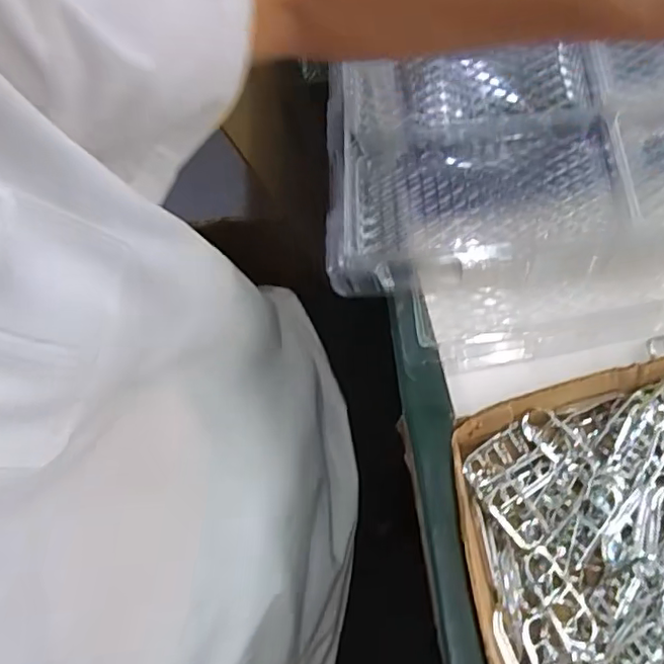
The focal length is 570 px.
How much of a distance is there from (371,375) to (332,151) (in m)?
0.39

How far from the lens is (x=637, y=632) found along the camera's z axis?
1.034 feet

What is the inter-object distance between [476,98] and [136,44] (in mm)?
260

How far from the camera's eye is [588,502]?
0.34 metres

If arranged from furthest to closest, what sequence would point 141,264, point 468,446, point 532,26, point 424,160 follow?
1. point 424,160
2. point 468,446
3. point 141,264
4. point 532,26

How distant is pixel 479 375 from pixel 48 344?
260mm

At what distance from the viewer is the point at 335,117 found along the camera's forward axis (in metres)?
0.43

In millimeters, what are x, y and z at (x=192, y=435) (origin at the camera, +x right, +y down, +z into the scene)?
(-77, 57, 387)

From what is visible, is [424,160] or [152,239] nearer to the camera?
[152,239]

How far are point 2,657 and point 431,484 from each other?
0.23 metres

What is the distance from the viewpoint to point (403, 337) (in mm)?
408

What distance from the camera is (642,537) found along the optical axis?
1.073 feet

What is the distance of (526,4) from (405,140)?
0.19 m

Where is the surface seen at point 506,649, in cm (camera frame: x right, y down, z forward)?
(9.9, 16.7, 32.9)

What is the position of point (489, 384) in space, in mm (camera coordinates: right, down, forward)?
(118, 35, 411)

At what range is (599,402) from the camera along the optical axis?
0.36 m

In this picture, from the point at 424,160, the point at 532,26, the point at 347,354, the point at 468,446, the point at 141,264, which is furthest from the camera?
the point at 347,354

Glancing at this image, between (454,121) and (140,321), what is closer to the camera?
(140,321)

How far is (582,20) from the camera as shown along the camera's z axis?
0.807ft

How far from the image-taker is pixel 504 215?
1.279 ft

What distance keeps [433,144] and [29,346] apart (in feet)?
0.95

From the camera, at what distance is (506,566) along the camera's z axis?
0.35m

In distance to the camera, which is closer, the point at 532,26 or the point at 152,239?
the point at 532,26
